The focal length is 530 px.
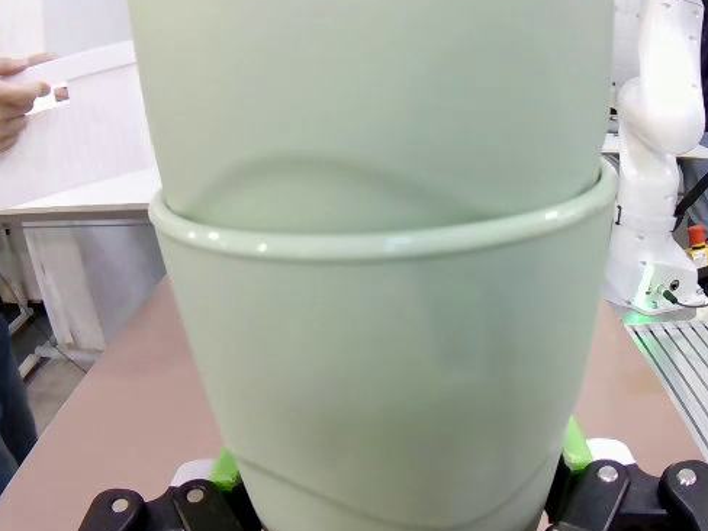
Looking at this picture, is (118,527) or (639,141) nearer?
(118,527)

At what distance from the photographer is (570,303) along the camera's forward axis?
0.232ft

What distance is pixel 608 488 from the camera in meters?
0.086

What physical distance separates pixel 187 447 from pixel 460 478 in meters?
0.400

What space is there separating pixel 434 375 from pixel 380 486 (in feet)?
0.077

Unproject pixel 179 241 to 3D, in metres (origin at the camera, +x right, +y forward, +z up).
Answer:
(-0.024, 0.069, 0.003)

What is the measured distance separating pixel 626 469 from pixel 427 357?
0.058m

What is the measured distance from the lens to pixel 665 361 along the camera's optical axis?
28.44 inches

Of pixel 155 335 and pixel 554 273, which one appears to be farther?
pixel 155 335

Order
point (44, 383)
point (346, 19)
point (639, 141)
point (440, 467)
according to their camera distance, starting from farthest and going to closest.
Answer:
point (44, 383) → point (639, 141) → point (440, 467) → point (346, 19)

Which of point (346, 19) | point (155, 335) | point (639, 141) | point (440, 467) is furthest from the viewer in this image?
point (639, 141)

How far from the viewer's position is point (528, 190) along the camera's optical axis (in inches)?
2.41

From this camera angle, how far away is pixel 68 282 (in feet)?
6.375

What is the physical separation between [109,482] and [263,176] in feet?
1.369

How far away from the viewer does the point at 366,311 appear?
63 mm

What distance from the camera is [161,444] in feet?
1.389

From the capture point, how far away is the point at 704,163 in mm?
1861

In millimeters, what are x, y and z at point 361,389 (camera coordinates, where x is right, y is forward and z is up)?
(1, 68, -16)

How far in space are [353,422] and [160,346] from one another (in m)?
0.545

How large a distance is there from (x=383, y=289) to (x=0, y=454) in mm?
791

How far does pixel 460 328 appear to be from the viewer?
0.065 m

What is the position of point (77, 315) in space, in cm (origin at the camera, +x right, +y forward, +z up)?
(-116.7, 201.3, -21.9)

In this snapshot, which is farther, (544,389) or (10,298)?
(10,298)
